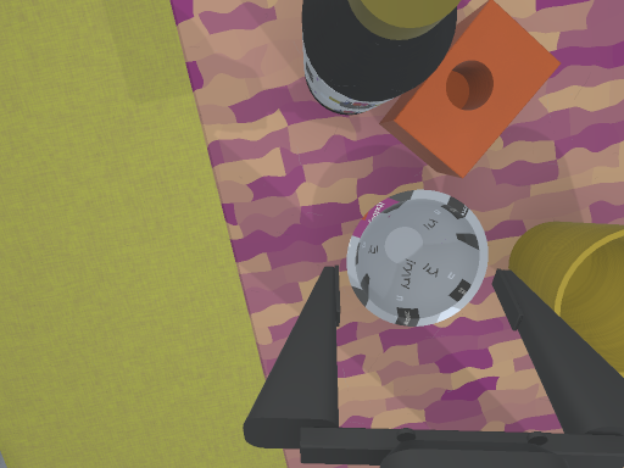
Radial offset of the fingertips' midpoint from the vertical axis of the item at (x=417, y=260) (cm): 2.1
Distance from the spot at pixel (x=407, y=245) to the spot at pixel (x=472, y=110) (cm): 9.5
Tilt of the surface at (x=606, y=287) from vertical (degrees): 9
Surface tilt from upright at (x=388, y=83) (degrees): 24
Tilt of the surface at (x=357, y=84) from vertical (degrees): 24
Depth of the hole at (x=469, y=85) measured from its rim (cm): 3.3
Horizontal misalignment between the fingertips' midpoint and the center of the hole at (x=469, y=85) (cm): 8.9
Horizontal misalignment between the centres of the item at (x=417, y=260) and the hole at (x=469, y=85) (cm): 9.5
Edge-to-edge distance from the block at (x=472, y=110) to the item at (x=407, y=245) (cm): 1.1
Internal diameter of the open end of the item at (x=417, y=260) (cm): 7.1
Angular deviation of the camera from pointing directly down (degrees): 12
